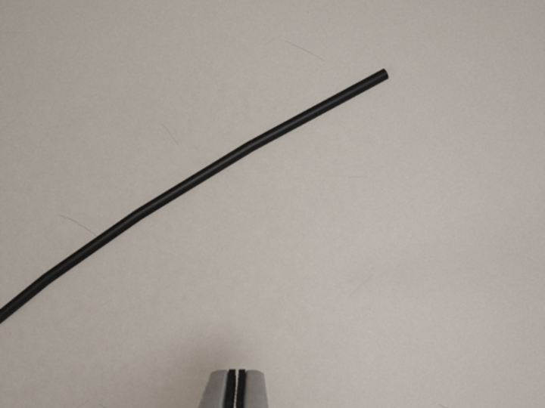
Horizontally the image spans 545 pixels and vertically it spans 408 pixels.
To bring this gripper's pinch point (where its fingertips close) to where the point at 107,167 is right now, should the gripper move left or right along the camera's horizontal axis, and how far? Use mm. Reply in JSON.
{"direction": "left", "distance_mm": 68}

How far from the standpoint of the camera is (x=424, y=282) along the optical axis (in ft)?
0.680

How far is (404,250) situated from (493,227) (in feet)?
0.131

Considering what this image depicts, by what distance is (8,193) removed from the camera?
233mm

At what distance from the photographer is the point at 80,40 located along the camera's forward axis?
24.7cm

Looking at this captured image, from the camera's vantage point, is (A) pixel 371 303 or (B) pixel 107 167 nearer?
(A) pixel 371 303

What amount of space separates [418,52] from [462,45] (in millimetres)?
21

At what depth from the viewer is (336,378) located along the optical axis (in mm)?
203

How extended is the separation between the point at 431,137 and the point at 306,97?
2.40 inches

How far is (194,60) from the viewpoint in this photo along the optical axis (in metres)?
0.239

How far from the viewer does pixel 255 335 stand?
209mm

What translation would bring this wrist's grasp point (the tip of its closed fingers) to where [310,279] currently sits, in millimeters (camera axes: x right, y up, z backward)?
(29, 24, -53)

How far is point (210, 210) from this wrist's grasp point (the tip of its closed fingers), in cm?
8.5

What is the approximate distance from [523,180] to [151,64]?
0.607ft

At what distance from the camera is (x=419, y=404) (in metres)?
0.198

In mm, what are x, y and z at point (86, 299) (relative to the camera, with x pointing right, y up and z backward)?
(-85, -44, -219)

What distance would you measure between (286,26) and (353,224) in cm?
10.5

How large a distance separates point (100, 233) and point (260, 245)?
0.076 meters

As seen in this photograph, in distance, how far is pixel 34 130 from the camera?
0.783ft

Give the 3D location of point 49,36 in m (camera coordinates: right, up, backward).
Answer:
(-0.116, 0.087, -0.249)

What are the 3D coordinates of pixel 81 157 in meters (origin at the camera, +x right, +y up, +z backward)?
(-0.094, 0.023, -0.233)

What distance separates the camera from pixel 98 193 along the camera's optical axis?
229 millimetres
